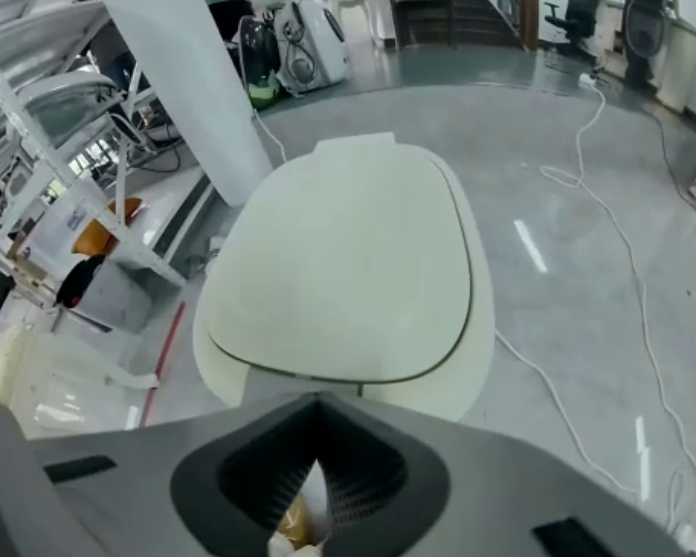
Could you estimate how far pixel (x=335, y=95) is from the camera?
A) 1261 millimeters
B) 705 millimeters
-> B)
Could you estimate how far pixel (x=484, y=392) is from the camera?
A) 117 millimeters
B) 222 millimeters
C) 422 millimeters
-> C)
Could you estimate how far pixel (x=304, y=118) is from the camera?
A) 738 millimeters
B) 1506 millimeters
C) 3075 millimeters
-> A)
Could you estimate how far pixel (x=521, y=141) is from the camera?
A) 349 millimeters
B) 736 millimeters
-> B)
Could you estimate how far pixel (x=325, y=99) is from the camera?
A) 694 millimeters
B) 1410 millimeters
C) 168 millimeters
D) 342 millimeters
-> A)
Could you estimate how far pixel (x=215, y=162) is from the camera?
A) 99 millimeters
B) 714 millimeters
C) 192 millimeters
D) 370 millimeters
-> B)
